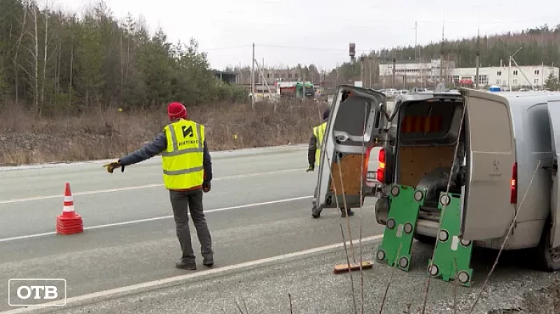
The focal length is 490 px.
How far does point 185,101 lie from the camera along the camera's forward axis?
47844 millimetres

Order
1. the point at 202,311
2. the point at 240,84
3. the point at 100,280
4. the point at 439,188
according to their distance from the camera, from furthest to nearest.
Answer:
the point at 240,84 → the point at 439,188 → the point at 100,280 → the point at 202,311

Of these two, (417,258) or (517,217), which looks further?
(417,258)

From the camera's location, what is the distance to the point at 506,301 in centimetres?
436

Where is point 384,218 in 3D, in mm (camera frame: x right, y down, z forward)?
(1203, 708, 5668)

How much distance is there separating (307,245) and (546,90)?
3505mm

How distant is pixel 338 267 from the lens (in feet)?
16.9

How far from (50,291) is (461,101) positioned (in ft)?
15.6

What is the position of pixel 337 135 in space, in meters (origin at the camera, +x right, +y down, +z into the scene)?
(0.69, -0.26, 5.90)

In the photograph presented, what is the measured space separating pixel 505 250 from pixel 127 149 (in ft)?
52.8

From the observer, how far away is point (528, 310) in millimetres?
4105

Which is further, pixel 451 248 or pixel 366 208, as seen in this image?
pixel 366 208

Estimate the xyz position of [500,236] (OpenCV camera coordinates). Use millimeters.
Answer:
(2050, 743, 4594)

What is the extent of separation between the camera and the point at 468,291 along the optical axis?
458 cm

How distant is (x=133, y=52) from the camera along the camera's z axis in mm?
52906

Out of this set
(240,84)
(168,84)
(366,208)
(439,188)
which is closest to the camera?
(439,188)

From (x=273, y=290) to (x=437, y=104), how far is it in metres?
3.24

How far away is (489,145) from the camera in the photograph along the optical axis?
174 inches

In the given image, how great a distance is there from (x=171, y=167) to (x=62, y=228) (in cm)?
253

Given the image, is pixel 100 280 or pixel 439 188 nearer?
pixel 100 280

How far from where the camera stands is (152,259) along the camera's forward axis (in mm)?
5715

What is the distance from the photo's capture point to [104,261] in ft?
18.5

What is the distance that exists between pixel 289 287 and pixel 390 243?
1.32 metres
